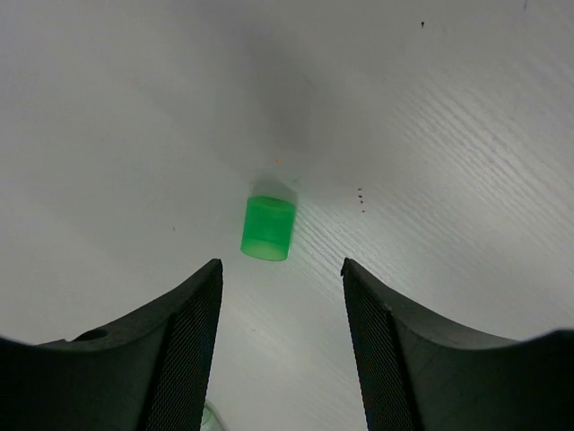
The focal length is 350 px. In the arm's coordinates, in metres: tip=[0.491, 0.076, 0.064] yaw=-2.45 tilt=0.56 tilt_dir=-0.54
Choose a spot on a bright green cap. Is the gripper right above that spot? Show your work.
Bright green cap: pixel (270, 215)
Where the gripper would land: (299, 225)
Offset right in the image ≈ -0.013 m
Offset up in the image ≈ 0.009 m
Image right, in the arm's axes = (cos(yaw), sin(yaw)) = (cos(-2.45), sin(-2.45)) = (-0.770, -0.638)
Image up, in the arm's axes = (-sin(yaw), cos(yaw)) = (0.638, -0.770)
Move = offset right × image right + offset up × image up = -0.013 × (-0.770, -0.638) + 0.009 × (0.638, -0.770) = (0.016, 0.001) m
Goal = tip + move = (0.491, 0.076) + (0.016, 0.001) = (0.507, 0.077) m
Distance to move = √(0.016² + 0.001²) = 0.016 m
Lined up (within 0.02 m)? 0.016 < 0.02, so yes
